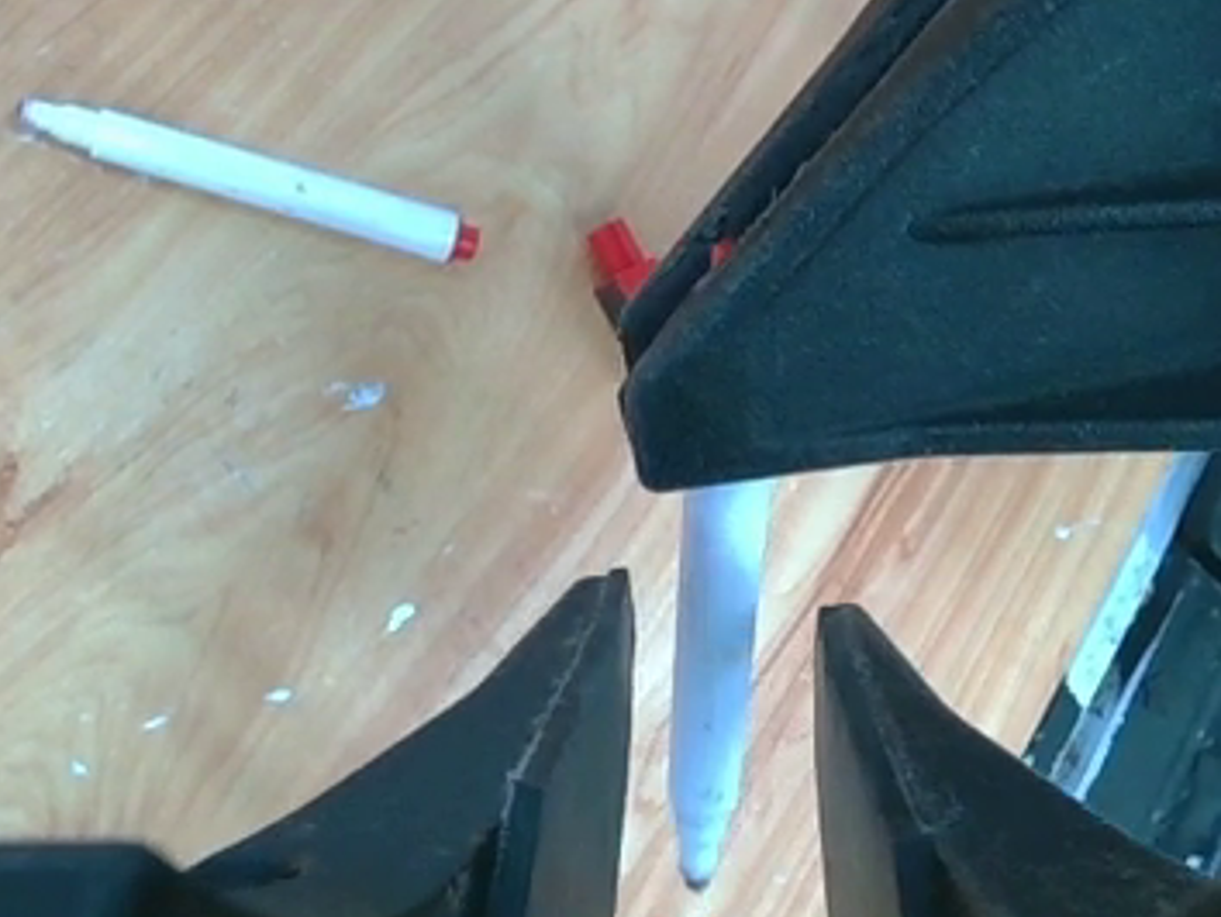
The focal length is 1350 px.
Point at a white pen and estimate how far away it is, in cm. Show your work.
Location: (108, 136)
Endpoints: (21, 110), (478, 245)
Apparent span = sqrt((478 - 21)^2 + (245 - 110)^2) = 477 px
Real span ≈ 8.3 cm
Distance from the camera = focal length * real span / apparent span = 1350 * 8.3 / 477 = 23.5 cm
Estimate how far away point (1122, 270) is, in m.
0.13
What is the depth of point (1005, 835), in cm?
8.1
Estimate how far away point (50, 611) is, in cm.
22.9
